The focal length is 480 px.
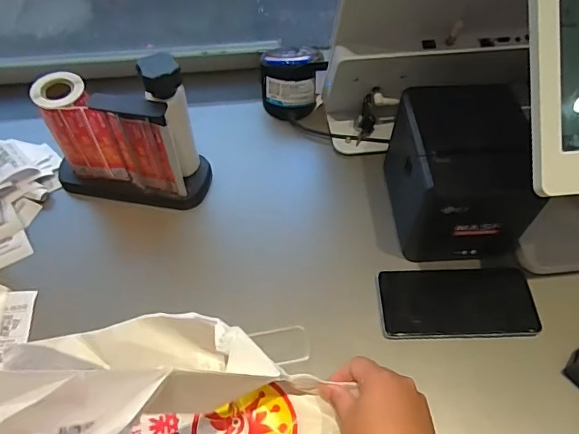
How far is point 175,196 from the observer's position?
564 millimetres

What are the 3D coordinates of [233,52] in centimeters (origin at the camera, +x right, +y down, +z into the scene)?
(-8.0, -23.6, 68.9)

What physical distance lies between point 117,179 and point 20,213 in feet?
0.384

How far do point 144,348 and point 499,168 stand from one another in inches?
15.33

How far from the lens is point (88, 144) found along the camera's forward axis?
1.740 ft

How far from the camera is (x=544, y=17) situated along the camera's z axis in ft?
1.144

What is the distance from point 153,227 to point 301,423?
0.349 m

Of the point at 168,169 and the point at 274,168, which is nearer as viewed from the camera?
the point at 168,169

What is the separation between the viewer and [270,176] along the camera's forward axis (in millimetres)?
738

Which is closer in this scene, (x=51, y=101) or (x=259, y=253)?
(x=51, y=101)

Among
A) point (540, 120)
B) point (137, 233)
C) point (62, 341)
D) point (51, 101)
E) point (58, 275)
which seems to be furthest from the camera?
point (137, 233)

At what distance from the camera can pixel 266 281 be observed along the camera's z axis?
2.440 feet

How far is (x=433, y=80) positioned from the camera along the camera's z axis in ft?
1.936

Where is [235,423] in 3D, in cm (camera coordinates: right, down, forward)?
(-5.0, 19.0, 43.2)

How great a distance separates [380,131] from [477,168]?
0.626 feet

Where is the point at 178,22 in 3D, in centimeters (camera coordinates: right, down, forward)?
(-57.2, -100.9, 250.4)

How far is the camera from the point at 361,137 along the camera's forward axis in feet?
2.044

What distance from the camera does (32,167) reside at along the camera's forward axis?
0.577m

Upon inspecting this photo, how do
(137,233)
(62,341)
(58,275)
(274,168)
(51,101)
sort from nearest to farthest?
(62,341)
(51,101)
(58,275)
(137,233)
(274,168)

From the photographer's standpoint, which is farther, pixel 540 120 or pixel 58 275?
pixel 58 275

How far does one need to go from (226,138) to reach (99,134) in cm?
22.3

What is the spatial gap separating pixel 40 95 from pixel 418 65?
43.0 centimetres

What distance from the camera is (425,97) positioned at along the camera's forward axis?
20.45 inches
